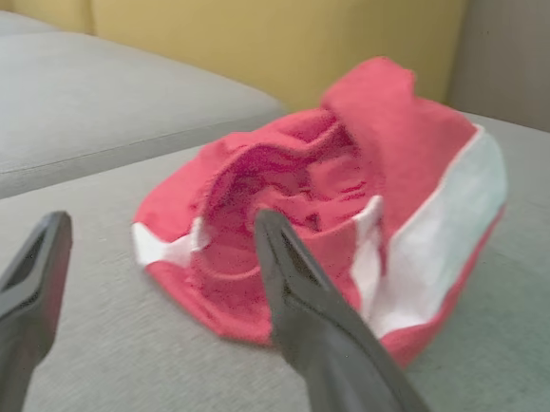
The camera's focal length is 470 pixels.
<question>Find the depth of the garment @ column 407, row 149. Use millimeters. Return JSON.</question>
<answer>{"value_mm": 229}</answer>
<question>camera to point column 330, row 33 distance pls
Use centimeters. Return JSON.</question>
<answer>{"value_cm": 77.9}</answer>
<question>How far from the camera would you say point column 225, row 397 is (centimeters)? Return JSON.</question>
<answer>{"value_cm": 21.4}</answer>
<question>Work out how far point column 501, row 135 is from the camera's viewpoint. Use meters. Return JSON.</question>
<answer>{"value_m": 0.578}</answer>
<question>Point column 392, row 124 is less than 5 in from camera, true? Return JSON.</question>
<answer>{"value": false}</answer>
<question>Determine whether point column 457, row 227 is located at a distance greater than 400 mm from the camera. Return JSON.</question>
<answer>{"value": false}</answer>
